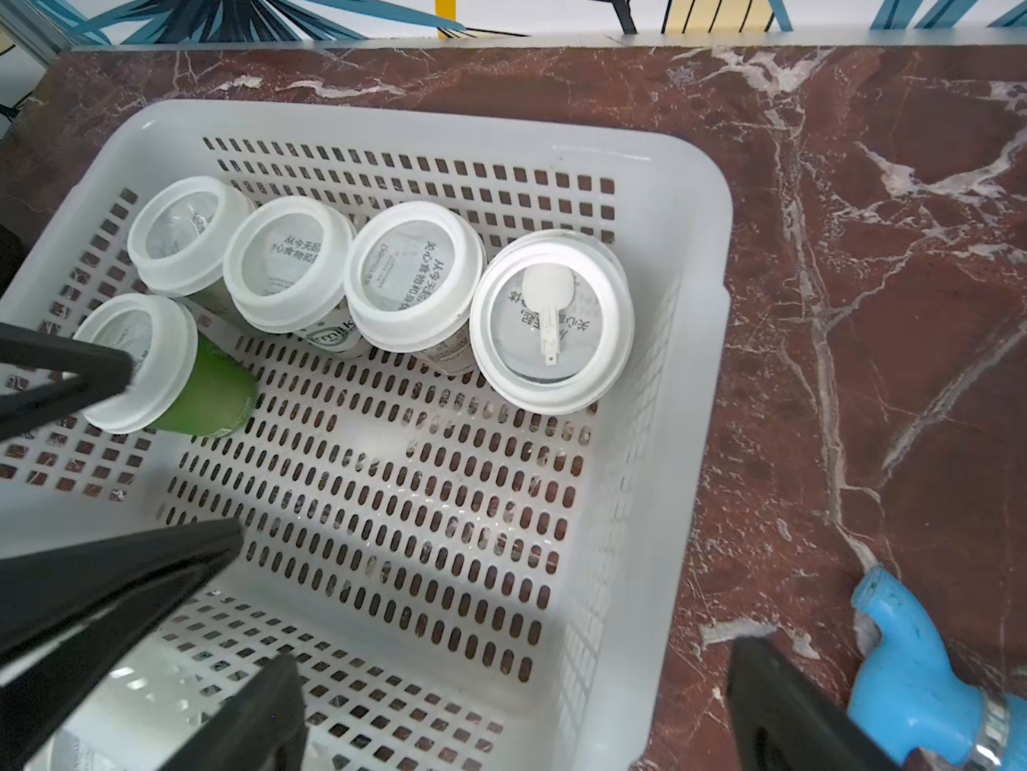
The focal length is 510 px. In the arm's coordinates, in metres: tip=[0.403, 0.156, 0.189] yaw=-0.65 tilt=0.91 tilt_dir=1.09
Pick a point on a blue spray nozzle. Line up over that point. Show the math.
Blue spray nozzle: at (967, 705)
Spot straight below the gripper: (578, 645)
Error right in the image ≈ 0.139 m
Error up in the image ≈ -0.017 m
Image right, in the arm's axes = (cos(yaw), sin(yaw)) = (cos(-0.65), sin(-0.65)) = (0.796, -0.605)
Image up, in the arm's axes = (-sin(yaw), cos(yaw)) = (0.605, 0.796)
Move = error right · image right + error up · image up = 0.139 · (0.796, -0.605) + (-0.017) · (0.605, 0.796) = (0.100, -0.098) m
Target = tip + move = (0.403, 0.156) + (0.100, -0.098) = (0.503, 0.058) m
Length of the move = √(0.100² + (-0.098)²) = 0.140 m
Lined up to begin with (within 0.02 m)? 0.140 ≥ 0.02, so no
